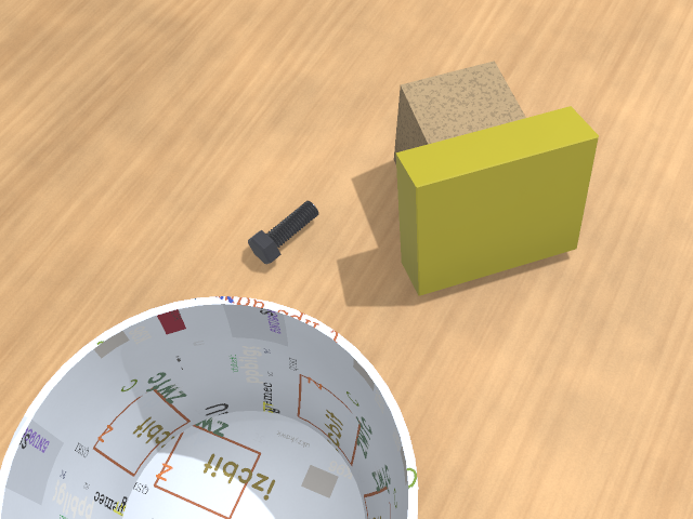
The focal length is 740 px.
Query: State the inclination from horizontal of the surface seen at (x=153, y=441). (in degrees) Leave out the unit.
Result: 75
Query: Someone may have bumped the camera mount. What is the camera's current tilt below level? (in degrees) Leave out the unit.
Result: 62
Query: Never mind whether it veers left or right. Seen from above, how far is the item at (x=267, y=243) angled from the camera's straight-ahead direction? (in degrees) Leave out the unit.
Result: 46
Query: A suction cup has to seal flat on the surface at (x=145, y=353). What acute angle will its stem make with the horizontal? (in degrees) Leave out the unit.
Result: 3
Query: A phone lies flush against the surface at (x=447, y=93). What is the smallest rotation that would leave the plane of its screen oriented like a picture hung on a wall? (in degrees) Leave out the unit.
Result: 90
